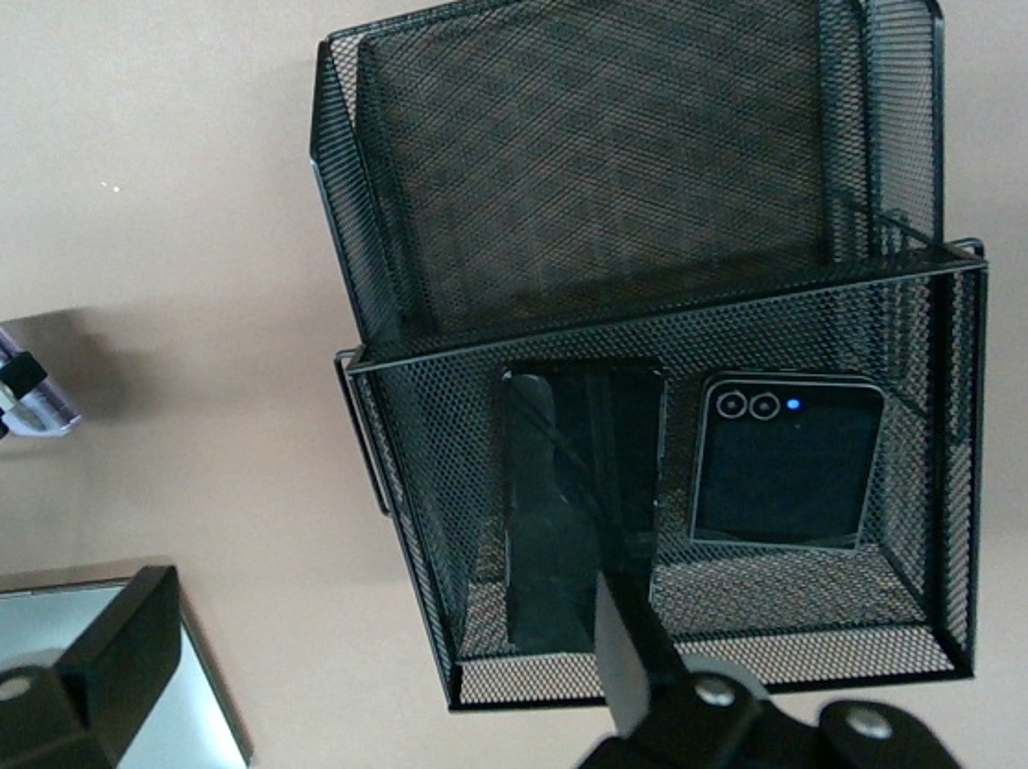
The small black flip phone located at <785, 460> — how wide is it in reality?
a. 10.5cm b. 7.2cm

b

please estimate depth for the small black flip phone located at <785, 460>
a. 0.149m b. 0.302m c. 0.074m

b

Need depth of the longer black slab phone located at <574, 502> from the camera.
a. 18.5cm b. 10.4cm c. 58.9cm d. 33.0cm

d

